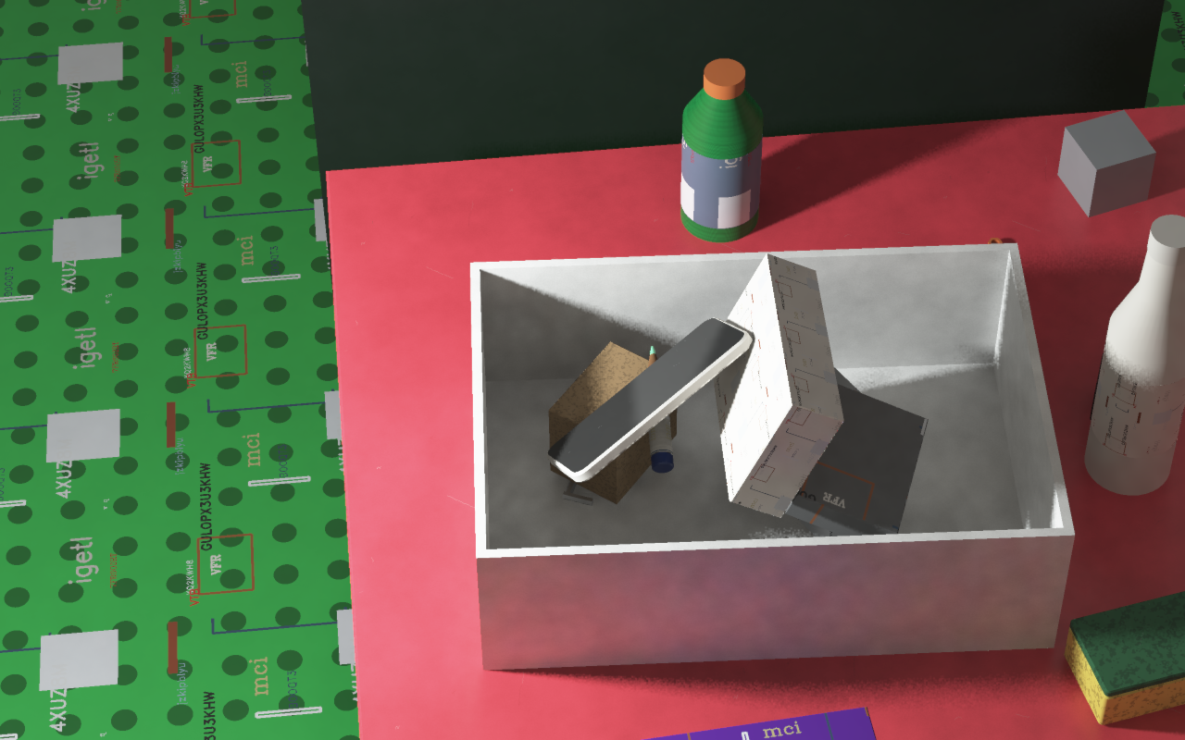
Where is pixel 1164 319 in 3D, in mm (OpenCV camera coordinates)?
(374, -33, 1888)

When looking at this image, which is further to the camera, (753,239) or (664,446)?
(753,239)

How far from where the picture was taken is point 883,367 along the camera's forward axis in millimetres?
2084

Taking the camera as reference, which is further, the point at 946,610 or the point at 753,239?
the point at 753,239

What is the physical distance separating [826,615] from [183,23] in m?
1.682

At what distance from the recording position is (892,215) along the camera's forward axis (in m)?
2.192

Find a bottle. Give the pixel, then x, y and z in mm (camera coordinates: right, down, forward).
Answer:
(1142, 373), at (365, 2, 1914)

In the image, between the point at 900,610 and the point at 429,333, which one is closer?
the point at 900,610

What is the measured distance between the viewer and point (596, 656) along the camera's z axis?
1904 millimetres

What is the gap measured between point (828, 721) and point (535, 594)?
0.668ft

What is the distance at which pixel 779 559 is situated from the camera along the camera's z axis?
183.5 centimetres

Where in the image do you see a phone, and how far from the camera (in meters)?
[648,399], 1.903 meters

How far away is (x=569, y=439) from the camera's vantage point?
1927mm

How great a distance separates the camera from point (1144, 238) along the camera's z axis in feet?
7.132

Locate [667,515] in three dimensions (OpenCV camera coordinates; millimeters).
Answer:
(52, 101, 1994)

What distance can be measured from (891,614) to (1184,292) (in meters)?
0.284

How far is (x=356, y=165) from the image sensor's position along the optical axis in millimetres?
2429

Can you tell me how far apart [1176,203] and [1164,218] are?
0.345 metres

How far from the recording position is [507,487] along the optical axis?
2.011 m
